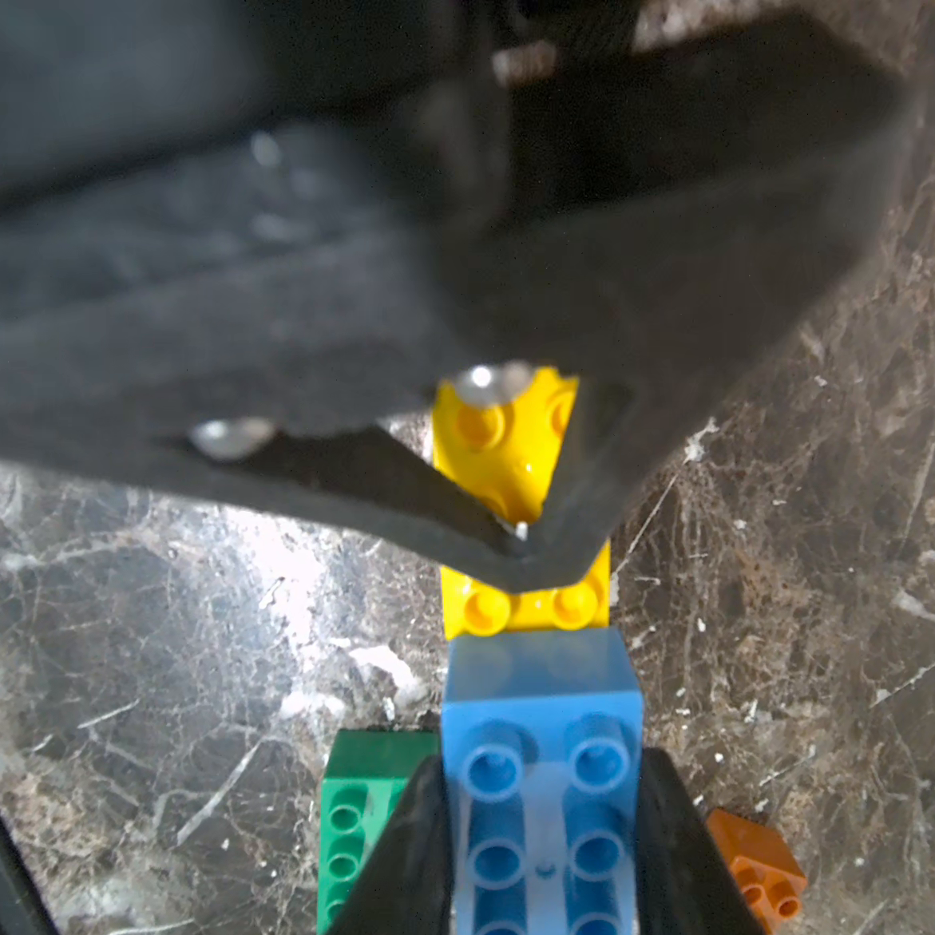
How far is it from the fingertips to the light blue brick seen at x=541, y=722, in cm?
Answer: Distance from the claw tips to the light blue brick seen at x=541, y=722 is estimated at 1.6 cm.
